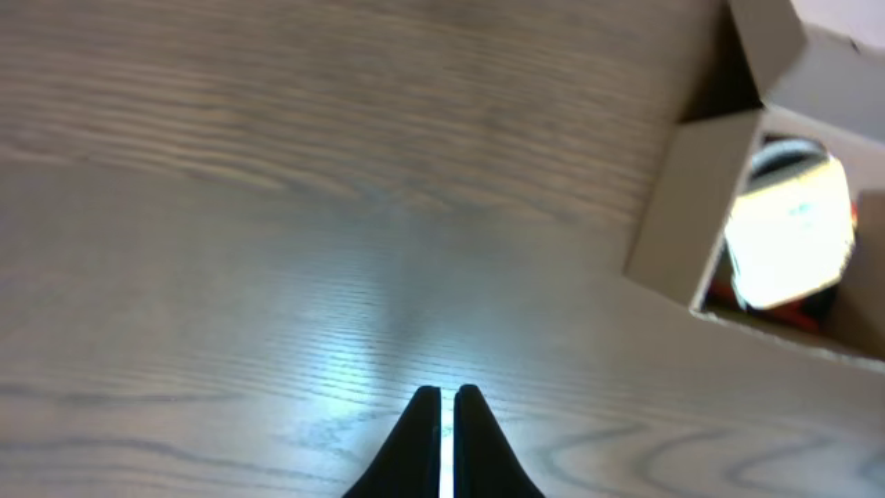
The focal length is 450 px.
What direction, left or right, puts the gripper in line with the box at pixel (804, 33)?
right

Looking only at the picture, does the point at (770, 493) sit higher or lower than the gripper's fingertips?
lower

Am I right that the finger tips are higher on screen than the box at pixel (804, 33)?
no

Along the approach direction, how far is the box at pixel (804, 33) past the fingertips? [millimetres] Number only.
225

